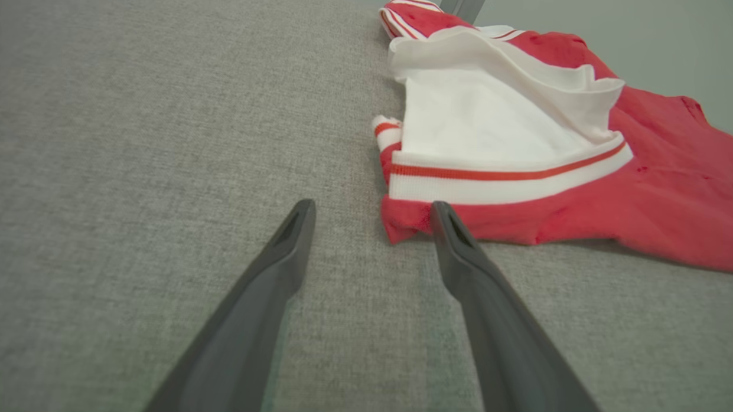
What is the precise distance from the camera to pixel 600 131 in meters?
0.157

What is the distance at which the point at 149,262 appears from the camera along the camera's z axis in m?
0.089

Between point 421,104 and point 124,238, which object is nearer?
point 124,238

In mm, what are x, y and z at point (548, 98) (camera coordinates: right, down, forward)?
(99, -59, 154)

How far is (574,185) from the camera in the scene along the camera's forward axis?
139 mm

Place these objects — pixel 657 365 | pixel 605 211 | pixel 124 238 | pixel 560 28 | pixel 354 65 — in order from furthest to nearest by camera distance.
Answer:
1. pixel 560 28
2. pixel 354 65
3. pixel 605 211
4. pixel 657 365
5. pixel 124 238

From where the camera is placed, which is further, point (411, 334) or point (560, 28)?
point (560, 28)

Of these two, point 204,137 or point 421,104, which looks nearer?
point 204,137

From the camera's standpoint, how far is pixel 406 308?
102mm

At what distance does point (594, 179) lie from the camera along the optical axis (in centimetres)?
14.8

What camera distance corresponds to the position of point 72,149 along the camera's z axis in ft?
0.333

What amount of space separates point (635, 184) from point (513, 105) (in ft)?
0.277

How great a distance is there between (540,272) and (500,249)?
0.019 metres

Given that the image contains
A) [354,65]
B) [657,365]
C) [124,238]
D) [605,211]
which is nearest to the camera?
[124,238]

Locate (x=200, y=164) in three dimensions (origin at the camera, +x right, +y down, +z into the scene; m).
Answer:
(-0.065, -0.016, 0.111)

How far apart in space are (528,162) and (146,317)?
0.493 ft

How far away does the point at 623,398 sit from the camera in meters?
0.104

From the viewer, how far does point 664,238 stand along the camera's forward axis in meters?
0.146

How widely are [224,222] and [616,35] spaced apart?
831mm

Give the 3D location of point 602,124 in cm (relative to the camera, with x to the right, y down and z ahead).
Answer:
(13.1, -4.5, 15.6)

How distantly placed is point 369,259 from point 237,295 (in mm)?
51

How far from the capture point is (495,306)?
0.225ft

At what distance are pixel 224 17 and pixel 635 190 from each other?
10.52 inches
